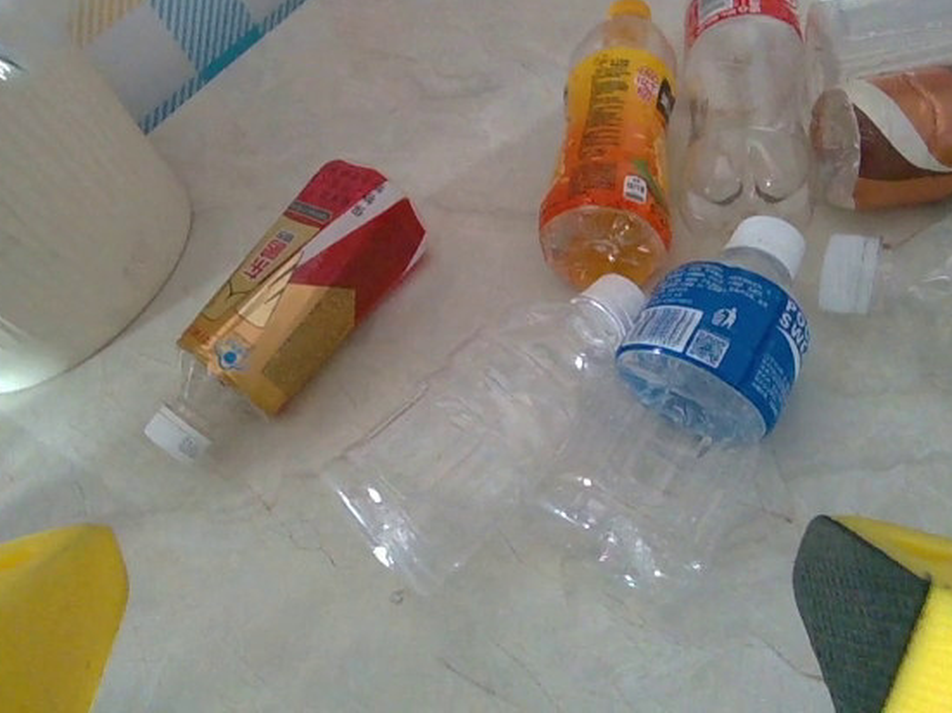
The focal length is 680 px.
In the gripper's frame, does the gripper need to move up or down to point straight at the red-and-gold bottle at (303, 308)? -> down
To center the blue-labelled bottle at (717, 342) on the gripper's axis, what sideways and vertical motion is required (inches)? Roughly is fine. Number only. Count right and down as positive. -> (+4, +2)
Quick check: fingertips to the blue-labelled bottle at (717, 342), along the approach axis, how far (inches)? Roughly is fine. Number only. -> 6
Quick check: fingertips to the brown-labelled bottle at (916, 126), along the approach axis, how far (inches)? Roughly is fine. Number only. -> 8
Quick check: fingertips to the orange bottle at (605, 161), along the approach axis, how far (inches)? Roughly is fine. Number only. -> 10
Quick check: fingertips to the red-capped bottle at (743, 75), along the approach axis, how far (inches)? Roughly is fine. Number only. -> 11
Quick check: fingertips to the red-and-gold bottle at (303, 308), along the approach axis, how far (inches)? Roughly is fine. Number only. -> 9
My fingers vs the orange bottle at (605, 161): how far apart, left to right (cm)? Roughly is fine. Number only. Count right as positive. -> +7
